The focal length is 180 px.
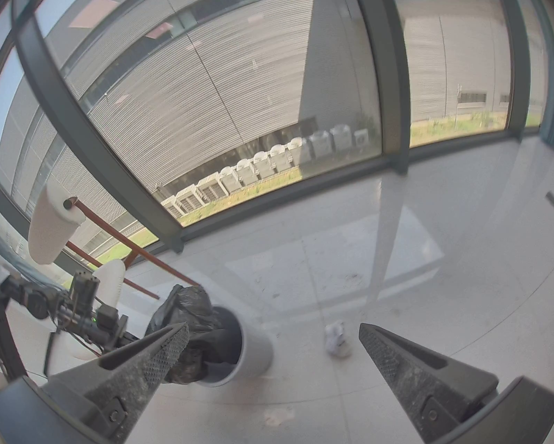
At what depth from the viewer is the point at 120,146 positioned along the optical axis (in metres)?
0.753

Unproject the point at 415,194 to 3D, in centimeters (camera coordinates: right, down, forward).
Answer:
(68.0, -14.7, 75.1)

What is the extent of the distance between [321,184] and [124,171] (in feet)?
3.675

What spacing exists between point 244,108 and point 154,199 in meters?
0.763

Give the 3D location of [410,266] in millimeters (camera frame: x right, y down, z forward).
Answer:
(495, 153, 557)

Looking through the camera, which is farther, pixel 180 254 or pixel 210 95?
pixel 180 254

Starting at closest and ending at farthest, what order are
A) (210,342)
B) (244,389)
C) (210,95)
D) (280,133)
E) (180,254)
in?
(210,342) → (244,389) → (210,95) → (280,133) → (180,254)

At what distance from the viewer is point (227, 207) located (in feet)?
3.743

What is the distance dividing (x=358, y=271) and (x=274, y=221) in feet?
1.688

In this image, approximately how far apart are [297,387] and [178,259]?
1009 mm

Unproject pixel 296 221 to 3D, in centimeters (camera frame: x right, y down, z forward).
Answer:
(10.0, -0.2, 92.6)

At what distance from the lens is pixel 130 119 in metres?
0.679

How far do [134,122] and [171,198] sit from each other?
495 millimetres

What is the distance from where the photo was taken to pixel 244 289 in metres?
0.757

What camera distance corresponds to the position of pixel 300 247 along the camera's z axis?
0.807m

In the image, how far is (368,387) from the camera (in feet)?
1.180

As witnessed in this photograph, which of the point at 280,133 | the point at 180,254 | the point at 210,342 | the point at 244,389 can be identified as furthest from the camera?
the point at 180,254

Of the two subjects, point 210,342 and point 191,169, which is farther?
point 191,169

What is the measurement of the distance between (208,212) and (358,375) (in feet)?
3.778

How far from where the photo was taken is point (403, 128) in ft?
2.275

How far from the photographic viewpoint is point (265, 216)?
3.429 ft

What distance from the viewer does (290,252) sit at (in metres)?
0.814

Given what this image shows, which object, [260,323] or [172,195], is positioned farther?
[172,195]
